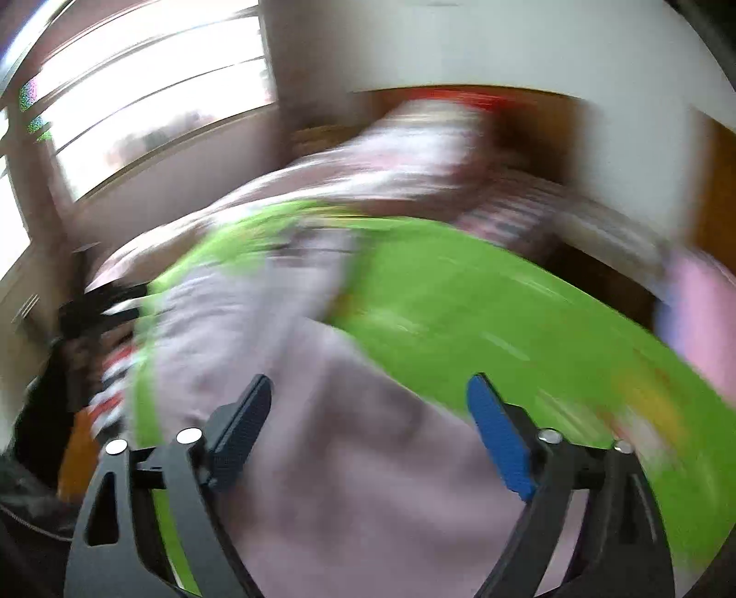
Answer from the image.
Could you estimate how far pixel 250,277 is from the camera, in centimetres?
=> 39.2
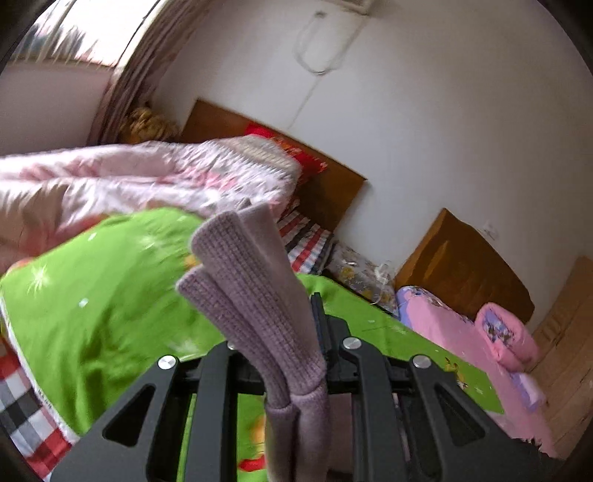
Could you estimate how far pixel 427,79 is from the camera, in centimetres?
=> 116.2
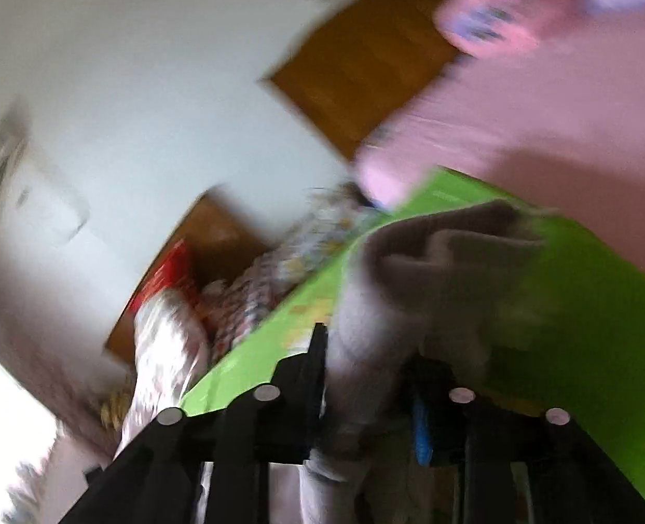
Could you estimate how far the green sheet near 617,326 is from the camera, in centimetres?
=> 13.9
